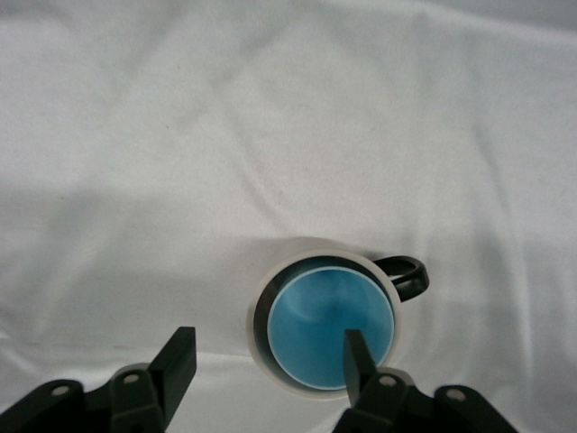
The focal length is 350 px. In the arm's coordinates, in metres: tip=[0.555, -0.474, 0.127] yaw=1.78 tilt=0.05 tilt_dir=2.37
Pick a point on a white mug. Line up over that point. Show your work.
White mug: at (260, 329)
Going straight down, the gripper lands at: (270, 323)
Offset right in the image: about -0.006 m
Offset up in the image: about -0.006 m
Image right, in the arm's axes = (cos(yaw), sin(yaw)) = (cos(1.78), sin(1.78)) = (-0.208, 0.978)
Image up, in the arm's axes = (-sin(yaw), cos(yaw)) = (-0.978, -0.208)
Move = offset right * image right + offset up * image up = -0.006 * (-0.208, 0.978) + (-0.006) * (-0.978, -0.208) = (0.007, -0.005) m
New position = tip + move = (0.555, -0.474) + (0.007, -0.005) = (0.562, -0.479) m
Length of the move = sqrt(0.007^2 + (-0.005)^2) = 0.009 m
Lined up before moving (within 0.02 m)? 0.009 < 0.02, so yes
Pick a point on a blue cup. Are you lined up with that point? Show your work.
Blue cup: at (325, 325)
Going straight down, the gripper lands at: (270, 323)
Offset right in the image: about 0.038 m
Offset up in the image: about -0.018 m
Image right, in the arm's axes = (cos(yaw), sin(yaw)) = (cos(1.78), sin(1.78)) = (-0.208, 0.978)
Image up, in the arm's axes = (-sin(yaw), cos(yaw)) = (-0.978, -0.208)
Move = offset right * image right + offset up * image up = 0.038 * (-0.208, 0.978) + (-0.018) * (-0.978, -0.208) = (0.010, 0.041) m
New position = tip + move = (0.555, -0.474) + (0.010, 0.041) = (0.565, -0.433) m
Length of the move = sqrt(0.010^2 + 0.041^2) = 0.042 m
Lined up (within 0.02 m)? 0.042 >= 0.02, so no
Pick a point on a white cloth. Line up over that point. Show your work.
White cloth: at (270, 135)
Going straight down, the gripper lands at: (270, 323)
Offset right in the image: about 0.002 m
Offset up in the image: about 0.122 m
Image right, in the arm's axes = (cos(yaw), sin(yaw)) = (cos(1.78), sin(1.78)) = (-0.208, 0.978)
Image up, in the arm's axes = (-sin(yaw), cos(yaw)) = (-0.978, -0.208)
Move = offset right * image right + offset up * image up = 0.002 * (-0.208, 0.978) + 0.122 * (-0.978, -0.208) = (-0.120, -0.023) m
New position = tip + move = (0.555, -0.474) + (-0.120, -0.023) = (0.435, -0.497) m
Length of the move = sqrt((-0.120)^2 + (-0.023)^2) = 0.122 m
Lined up before moving (within 0.02 m)? 0.122 >= 0.02, so no
